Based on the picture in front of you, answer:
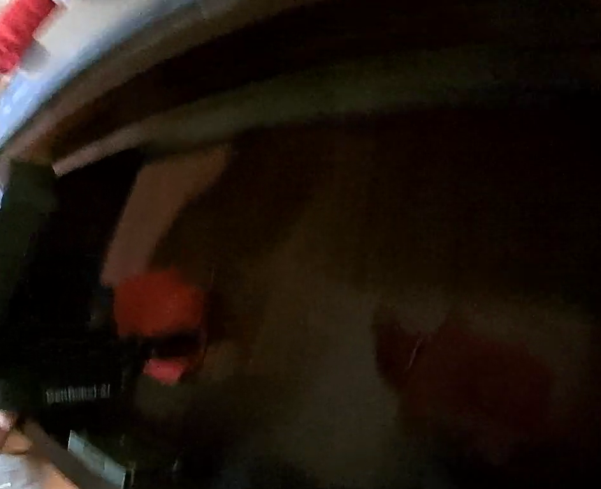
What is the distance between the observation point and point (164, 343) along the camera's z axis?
0.200 m

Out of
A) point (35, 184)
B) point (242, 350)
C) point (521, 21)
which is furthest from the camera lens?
point (242, 350)

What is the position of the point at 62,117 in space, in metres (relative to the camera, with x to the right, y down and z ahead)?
(-0.141, -0.083, 0.195)

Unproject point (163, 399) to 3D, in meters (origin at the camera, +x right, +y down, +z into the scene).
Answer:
(-0.090, 0.096, 0.227)

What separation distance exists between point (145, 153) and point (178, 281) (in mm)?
197

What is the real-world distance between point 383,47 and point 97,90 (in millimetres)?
140

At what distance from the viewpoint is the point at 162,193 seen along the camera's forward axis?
32.6 cm

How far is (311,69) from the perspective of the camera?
15.7cm

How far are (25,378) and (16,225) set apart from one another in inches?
2.40

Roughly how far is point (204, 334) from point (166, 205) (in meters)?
0.137

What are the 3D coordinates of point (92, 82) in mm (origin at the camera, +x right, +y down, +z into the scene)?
(-108, -90, 173)

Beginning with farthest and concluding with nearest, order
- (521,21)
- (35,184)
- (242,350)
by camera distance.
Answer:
(242,350) > (35,184) > (521,21)

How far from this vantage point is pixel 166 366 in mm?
200

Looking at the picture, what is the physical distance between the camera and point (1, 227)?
11.8cm

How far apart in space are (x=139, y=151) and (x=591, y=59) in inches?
15.12

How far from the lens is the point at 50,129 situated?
20.8 centimetres

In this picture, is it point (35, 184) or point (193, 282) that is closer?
point (35, 184)

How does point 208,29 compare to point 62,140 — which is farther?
point 62,140

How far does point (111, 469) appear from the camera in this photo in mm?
144

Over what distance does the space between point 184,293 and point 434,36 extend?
0.633ft

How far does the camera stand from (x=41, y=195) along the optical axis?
0.126 metres

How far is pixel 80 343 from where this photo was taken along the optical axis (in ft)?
0.506
